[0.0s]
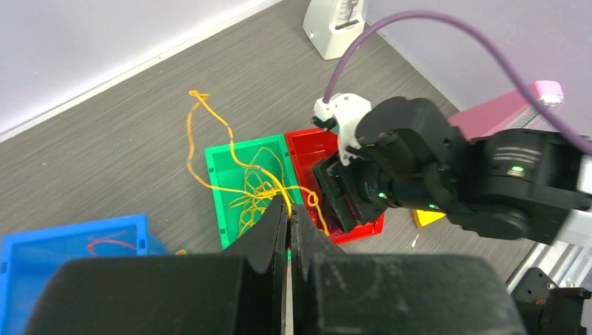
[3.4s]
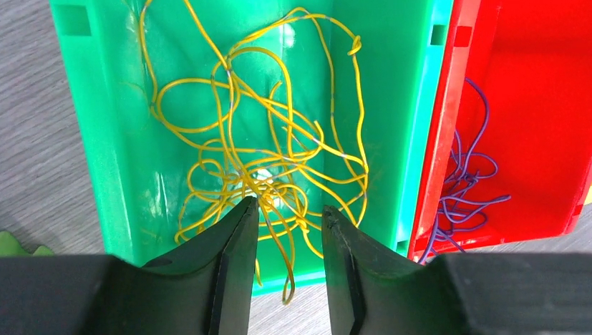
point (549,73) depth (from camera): 18.1 cm
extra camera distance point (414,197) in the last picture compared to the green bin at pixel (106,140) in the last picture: 4.5 cm
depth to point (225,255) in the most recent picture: 7.9 cm
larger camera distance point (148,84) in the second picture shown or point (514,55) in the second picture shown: point (514,55) in the second picture shown
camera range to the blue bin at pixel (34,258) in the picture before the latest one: 37.0 cm
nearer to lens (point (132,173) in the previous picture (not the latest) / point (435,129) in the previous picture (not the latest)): point (435,129) in the previous picture (not the latest)
